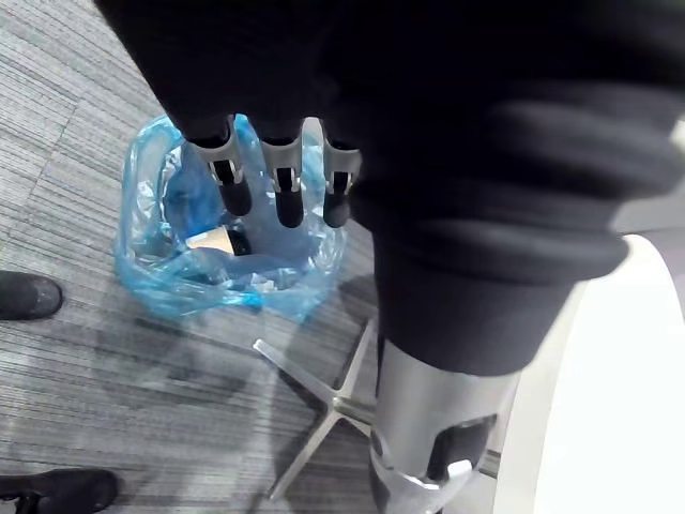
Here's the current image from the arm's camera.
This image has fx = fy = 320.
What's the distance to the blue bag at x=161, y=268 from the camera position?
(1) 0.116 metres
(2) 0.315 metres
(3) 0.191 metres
2
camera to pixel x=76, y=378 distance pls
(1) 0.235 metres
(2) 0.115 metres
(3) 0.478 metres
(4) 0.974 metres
3
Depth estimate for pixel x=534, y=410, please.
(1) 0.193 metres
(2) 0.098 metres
1
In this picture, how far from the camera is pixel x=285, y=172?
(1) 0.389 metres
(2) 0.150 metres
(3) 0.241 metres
2
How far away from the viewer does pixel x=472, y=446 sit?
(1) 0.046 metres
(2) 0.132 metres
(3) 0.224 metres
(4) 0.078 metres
4
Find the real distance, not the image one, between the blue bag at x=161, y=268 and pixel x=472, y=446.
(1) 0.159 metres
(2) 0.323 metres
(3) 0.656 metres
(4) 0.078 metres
2
